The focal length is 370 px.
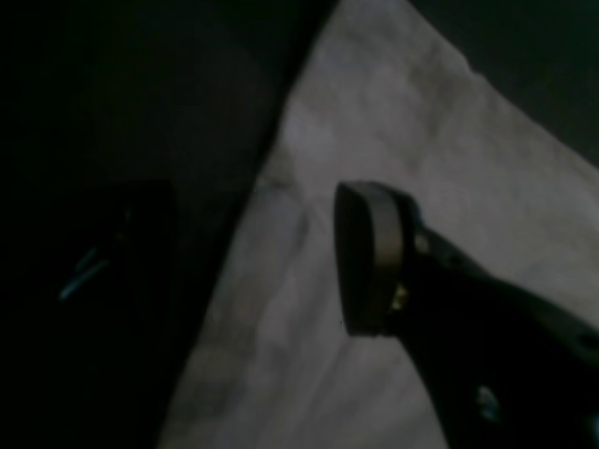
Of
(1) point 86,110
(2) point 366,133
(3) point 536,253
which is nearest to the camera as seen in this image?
(1) point 86,110

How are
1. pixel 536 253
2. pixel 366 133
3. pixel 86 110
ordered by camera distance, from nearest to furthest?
1. pixel 86 110
2. pixel 366 133
3. pixel 536 253

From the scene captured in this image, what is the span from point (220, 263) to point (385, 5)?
0.108 meters

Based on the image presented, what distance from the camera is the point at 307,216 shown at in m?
0.135

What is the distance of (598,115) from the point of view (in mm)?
202

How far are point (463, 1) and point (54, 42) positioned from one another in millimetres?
145

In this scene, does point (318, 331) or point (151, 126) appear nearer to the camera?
point (151, 126)

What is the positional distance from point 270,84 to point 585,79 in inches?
6.59

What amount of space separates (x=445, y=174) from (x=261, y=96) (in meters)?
0.088

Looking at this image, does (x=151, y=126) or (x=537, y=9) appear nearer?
(x=151, y=126)

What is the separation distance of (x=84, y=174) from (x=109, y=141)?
0.039 feet

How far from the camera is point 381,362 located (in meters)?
0.168

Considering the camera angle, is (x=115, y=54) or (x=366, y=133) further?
(x=366, y=133)

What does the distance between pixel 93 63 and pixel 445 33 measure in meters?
0.128

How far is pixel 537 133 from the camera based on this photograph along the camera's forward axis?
0.183 meters

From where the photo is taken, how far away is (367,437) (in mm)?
174

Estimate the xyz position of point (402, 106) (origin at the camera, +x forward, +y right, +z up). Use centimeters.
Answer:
(14.4, 3.9, 4.5)

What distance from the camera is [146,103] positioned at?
103 millimetres

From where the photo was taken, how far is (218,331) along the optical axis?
12.8 cm

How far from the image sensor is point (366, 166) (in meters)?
0.143

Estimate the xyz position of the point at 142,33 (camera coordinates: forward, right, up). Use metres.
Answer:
(0.098, -0.044, 0.054)

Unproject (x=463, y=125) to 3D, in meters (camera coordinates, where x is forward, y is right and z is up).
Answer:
(0.161, 0.068, 0.042)

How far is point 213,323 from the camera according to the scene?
12.6 cm
